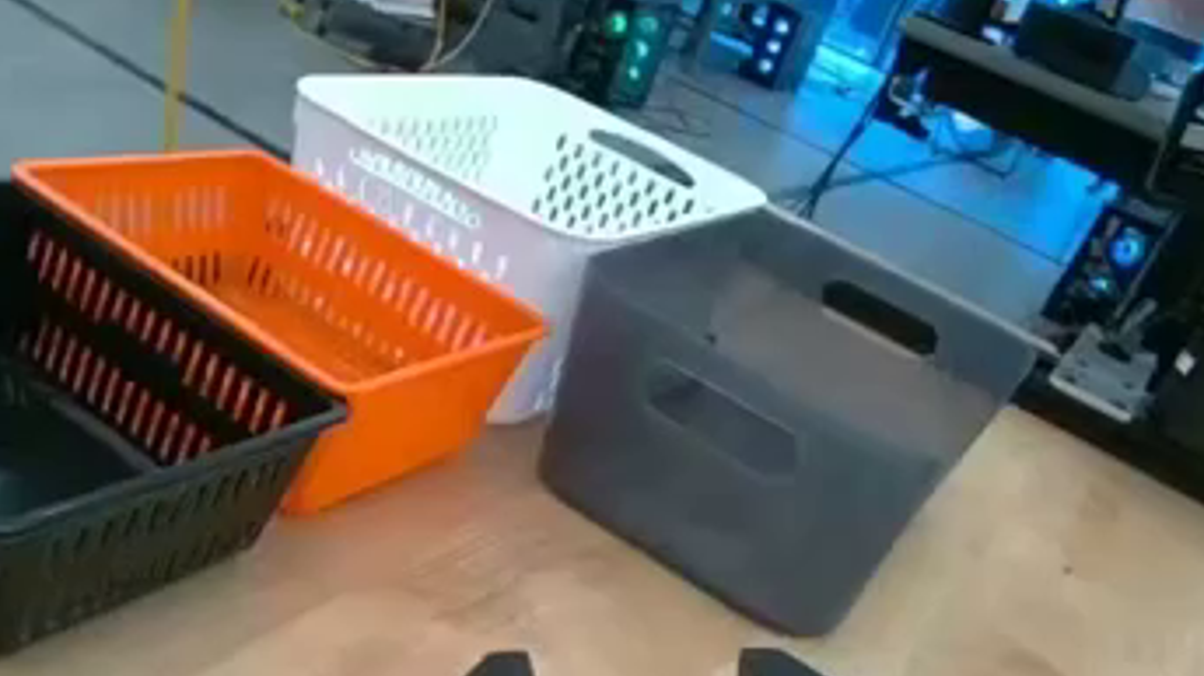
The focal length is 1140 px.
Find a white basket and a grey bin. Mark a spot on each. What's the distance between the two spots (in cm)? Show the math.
White basket: at (449, 180), depth ≈ 40.0 cm
Grey bin: at (883, 369), depth ≈ 51.0 cm
Gap in the image plane ≈ 19.6 cm
Depth gap = 51.0 − 40.0 = 11.0 cm
Distance = √(gap in the image plane² + depth gap²) = √(19.6² + 11.0²) = 22.5 cm
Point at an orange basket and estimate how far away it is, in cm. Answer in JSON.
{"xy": [292, 264], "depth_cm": 44.3}
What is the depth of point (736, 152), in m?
4.36
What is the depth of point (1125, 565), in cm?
52.3
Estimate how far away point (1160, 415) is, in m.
0.64
